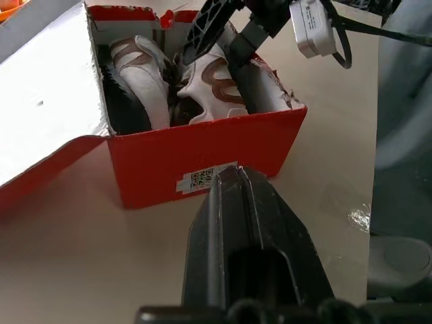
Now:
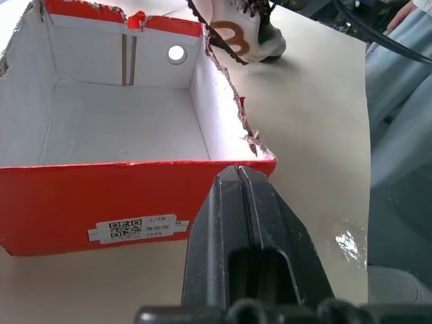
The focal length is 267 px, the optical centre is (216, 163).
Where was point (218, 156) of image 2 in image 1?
hidden
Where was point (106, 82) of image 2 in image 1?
hidden
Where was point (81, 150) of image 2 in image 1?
hidden
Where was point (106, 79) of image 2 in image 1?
hidden
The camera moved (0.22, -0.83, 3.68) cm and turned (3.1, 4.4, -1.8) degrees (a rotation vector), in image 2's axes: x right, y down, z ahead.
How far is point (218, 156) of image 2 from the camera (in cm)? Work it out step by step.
Match in image 1: hidden, so can't triangulate
Depth ≈ 20.4 cm
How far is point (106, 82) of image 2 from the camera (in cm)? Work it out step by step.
Match in image 1: hidden, so can't triangulate
Depth ≈ 25.2 cm
